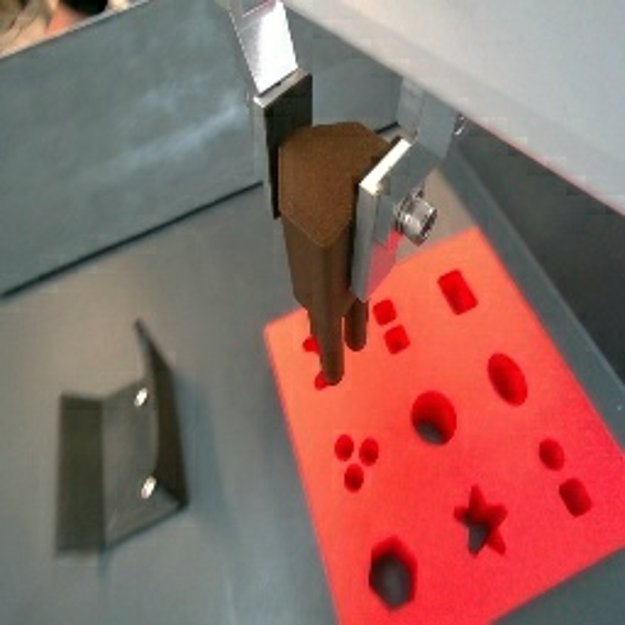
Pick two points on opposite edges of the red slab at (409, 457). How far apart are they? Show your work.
Real size ≈ 22.9 cm
Edge pixels: (310, 505), (575, 380)
Size in the image = √((575 - 310)² + (505 - 380)²) = 293 px
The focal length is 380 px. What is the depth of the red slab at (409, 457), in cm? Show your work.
Distance from the camera = focal length · real size / size in the image = 380 · 22.9 / 293 = 29.7 cm
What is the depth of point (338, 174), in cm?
12.2
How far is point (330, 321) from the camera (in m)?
0.144
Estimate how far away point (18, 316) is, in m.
0.483
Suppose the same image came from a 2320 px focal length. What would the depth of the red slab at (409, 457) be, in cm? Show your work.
Distance from the camera = focal length · real size / size in the image = 2320 · 22.9 / 293 = 181.3 cm
